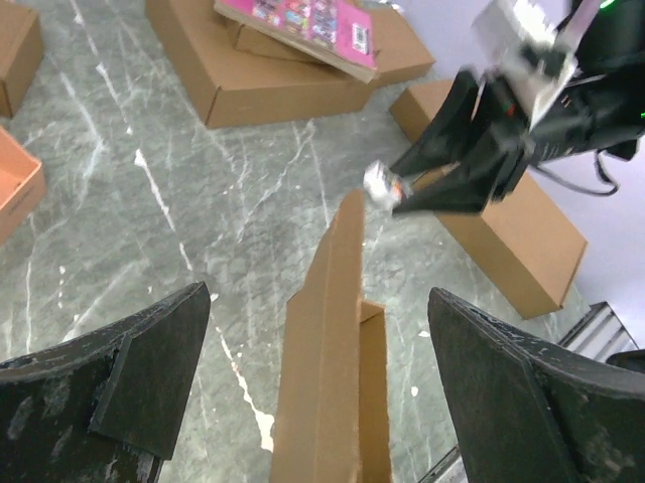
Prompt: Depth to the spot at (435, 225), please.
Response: 574 millimetres.

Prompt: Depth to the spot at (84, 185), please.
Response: 369 millimetres.

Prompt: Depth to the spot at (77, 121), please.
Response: 392 millimetres.

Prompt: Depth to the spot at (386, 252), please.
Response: 508 millimetres.

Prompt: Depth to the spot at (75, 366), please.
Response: 74 millimetres.

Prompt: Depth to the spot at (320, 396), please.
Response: 231 millimetres.

